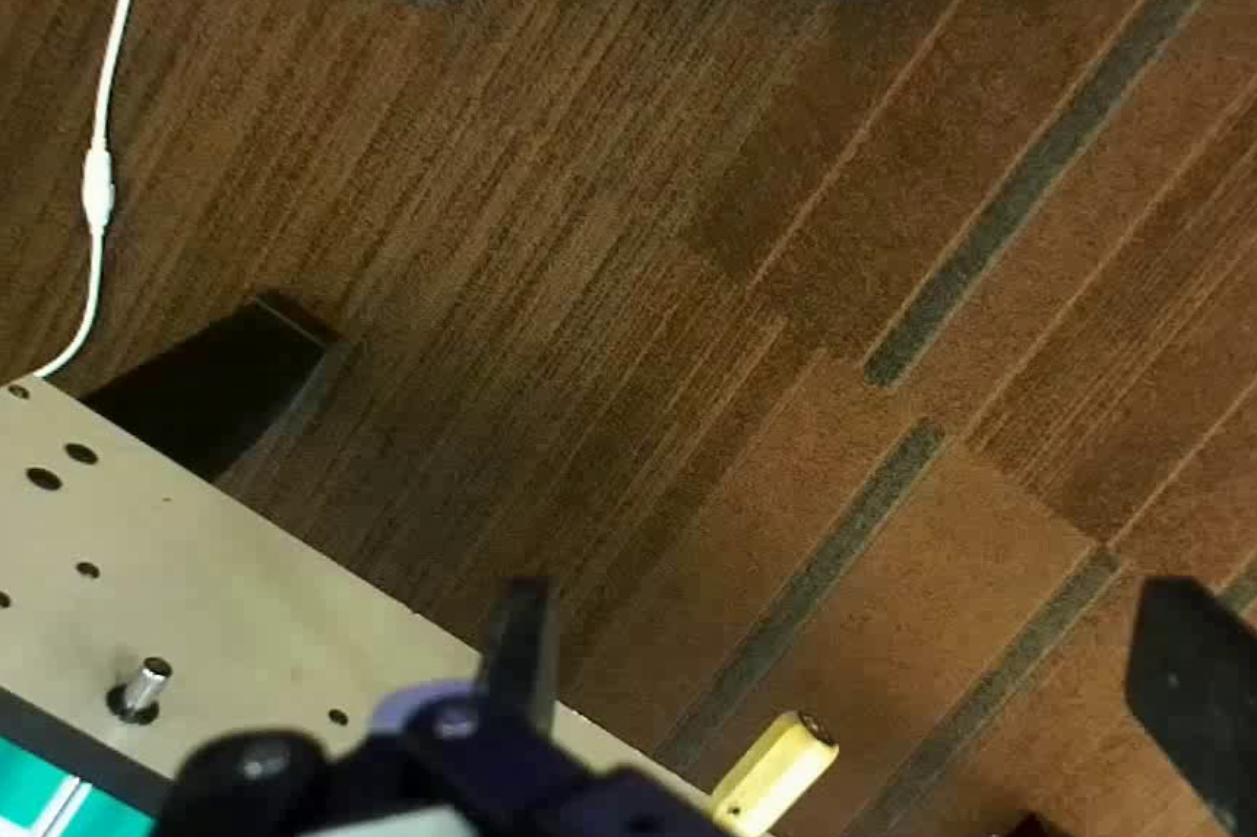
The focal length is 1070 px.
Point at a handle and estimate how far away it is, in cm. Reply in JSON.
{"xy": [775, 774], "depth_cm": 57.7}
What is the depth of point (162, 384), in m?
0.876
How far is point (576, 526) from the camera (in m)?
1.329
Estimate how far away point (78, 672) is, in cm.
53.5
